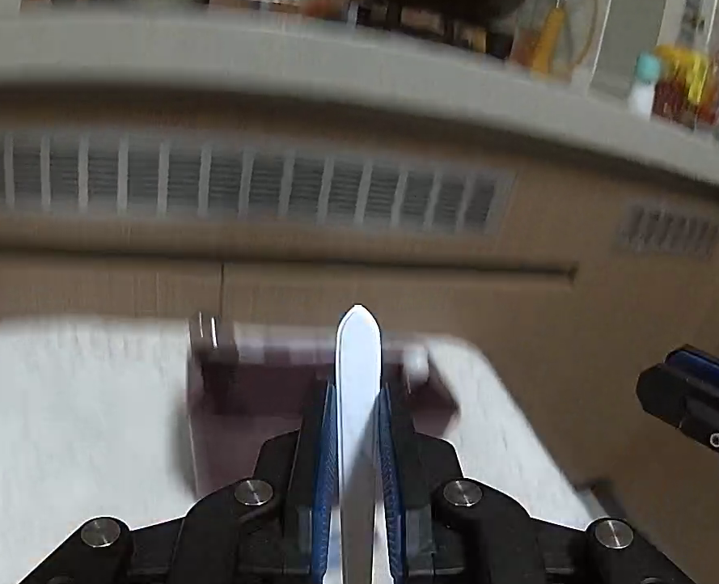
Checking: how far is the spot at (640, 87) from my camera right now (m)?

That's 0.789 m.

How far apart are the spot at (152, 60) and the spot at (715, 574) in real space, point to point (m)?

Around 1.193 m, point to point.

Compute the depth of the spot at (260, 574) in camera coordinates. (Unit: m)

That's 0.064 m.

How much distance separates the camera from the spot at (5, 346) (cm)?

The depth is 41.9 cm.

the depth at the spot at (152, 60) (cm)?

The depth is 33.7 cm.

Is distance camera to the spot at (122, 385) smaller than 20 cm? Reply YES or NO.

NO

